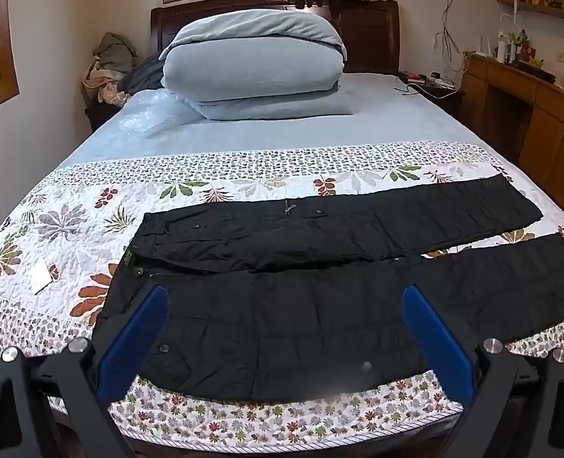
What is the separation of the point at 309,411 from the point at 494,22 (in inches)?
119.41

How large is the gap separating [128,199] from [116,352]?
2.317ft

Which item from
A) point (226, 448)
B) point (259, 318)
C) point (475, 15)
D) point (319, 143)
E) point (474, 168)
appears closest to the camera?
point (226, 448)

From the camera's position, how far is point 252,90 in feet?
3.227

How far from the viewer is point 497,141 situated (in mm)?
1861

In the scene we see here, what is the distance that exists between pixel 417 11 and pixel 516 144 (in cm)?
144.6

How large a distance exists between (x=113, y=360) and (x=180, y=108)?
123.8 cm

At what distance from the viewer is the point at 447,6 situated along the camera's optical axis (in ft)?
4.974

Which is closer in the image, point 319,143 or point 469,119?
point 319,143

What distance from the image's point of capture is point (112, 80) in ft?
4.988

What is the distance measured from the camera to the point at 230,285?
426 millimetres

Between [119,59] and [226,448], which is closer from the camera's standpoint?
[226,448]

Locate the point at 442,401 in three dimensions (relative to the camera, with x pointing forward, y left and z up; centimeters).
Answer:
(29.3, -21.6, -24.1)

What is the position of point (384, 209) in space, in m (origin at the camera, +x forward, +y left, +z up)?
(0.584, -0.219, 0.039)

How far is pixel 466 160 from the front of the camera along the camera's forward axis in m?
0.752

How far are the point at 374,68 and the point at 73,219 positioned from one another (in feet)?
6.686

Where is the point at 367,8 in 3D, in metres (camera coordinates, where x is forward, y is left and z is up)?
(1.534, -0.611, 1.569)

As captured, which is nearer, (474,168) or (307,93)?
(474,168)

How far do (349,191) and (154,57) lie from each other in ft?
5.780

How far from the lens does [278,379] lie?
322 millimetres

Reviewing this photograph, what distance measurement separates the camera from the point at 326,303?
40.4 centimetres

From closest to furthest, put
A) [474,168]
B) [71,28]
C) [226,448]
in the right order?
[226,448] < [474,168] < [71,28]

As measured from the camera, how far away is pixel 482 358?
67mm
